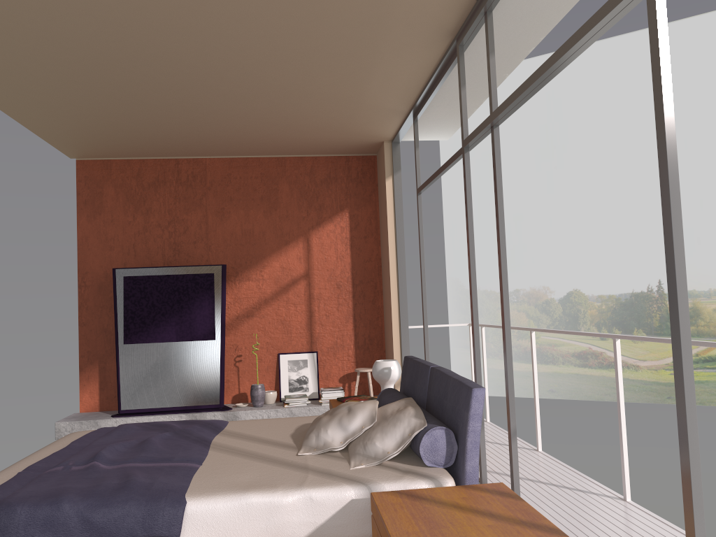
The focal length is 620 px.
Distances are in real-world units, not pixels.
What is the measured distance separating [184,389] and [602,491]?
434cm

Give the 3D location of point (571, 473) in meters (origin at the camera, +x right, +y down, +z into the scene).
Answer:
(1.52, 1.46, 4.41)

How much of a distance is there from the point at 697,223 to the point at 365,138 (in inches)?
680

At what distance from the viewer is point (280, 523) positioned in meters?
2.58

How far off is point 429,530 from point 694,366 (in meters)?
21.1

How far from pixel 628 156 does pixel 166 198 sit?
1852 cm

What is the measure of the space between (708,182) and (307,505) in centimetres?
2122

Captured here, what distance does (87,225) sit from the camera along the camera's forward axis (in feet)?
23.2

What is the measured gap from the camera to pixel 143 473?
287cm

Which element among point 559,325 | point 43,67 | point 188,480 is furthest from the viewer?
point 559,325

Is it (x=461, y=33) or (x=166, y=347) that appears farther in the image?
(x=166, y=347)

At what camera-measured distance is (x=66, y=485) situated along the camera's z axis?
8.84ft

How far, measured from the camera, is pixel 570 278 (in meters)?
22.3

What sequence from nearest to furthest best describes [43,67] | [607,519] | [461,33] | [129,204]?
[607,519] < [461,33] < [43,67] < [129,204]

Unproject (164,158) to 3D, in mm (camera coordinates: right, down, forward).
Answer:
(-2256, -1285, 7236)

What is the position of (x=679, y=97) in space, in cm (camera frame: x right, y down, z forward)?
(1065, -567, 2055)

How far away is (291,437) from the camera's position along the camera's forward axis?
3.68m

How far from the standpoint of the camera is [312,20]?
3958 millimetres

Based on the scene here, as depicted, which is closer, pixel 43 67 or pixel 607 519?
pixel 607 519

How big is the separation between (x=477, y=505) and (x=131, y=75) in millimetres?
4014

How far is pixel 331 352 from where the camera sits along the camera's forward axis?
7297 mm

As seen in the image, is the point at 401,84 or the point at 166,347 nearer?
the point at 401,84

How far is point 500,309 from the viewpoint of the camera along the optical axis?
933 inches
